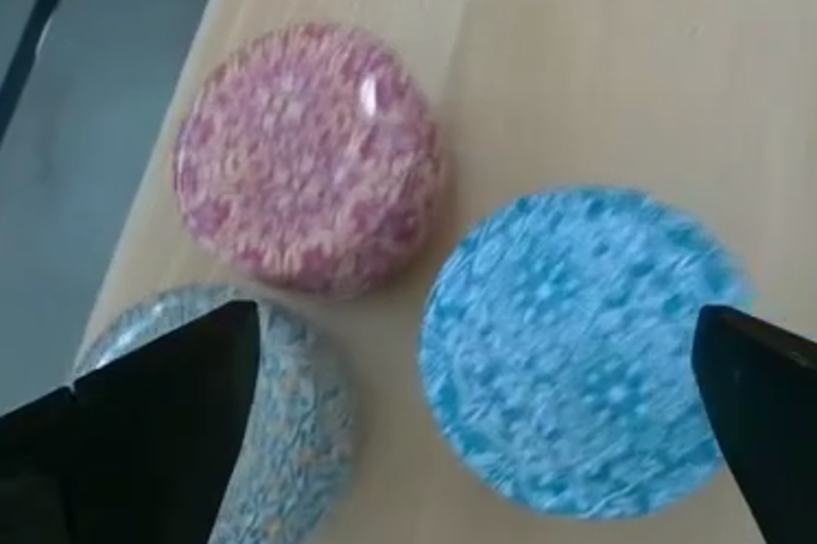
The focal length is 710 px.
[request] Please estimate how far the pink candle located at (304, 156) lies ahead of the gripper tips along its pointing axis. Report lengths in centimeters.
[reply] 5.8
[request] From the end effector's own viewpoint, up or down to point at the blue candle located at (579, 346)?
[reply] down
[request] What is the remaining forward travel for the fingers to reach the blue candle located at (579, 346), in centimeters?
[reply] 1.8
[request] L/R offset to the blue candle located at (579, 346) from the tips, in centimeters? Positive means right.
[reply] +2.2
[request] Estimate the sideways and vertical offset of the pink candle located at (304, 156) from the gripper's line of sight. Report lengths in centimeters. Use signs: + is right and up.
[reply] -3.4, +1.2
